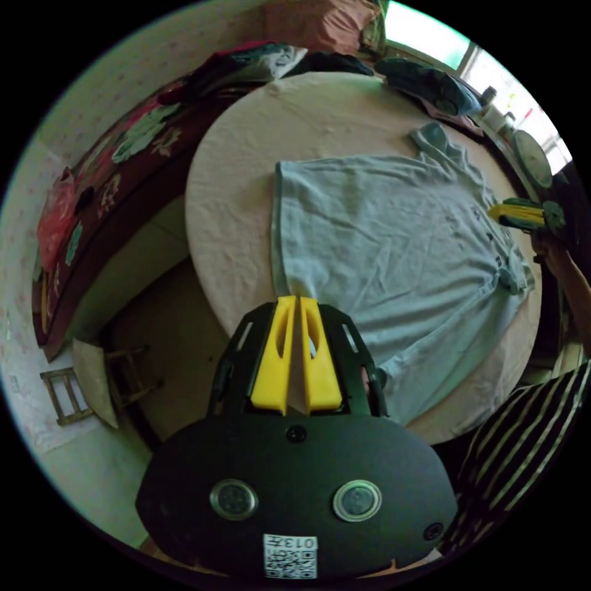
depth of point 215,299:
206 mm
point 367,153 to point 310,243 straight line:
215 mm
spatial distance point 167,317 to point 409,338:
1466 mm
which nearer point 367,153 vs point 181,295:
Point 367,153
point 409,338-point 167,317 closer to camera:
Point 409,338
